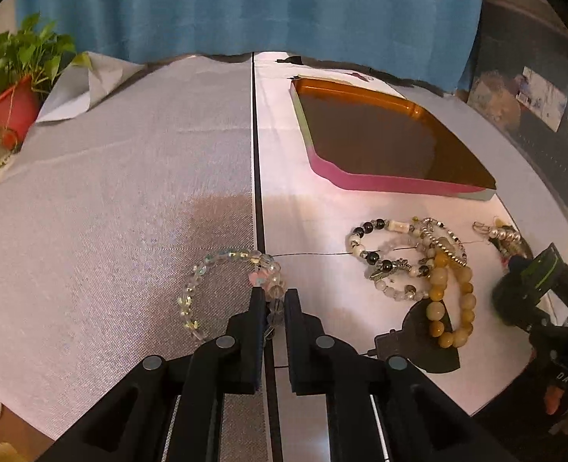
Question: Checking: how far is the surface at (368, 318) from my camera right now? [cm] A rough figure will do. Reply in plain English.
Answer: Somewhere near 13 cm.

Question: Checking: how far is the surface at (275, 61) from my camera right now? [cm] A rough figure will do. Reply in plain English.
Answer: Somewhere near 47 cm.

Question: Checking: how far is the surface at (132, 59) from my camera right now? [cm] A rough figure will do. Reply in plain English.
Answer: Somewhere near 36 cm.

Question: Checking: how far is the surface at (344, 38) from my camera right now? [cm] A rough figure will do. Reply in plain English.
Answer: Somewhere near 40 cm.

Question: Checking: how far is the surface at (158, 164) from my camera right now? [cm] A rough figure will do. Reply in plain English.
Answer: Somewhere near 20 cm.

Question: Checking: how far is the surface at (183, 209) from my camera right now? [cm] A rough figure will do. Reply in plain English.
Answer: Somewhere near 17 cm.

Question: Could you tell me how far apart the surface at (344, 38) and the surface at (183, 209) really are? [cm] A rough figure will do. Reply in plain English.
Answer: Looks like 52 cm.

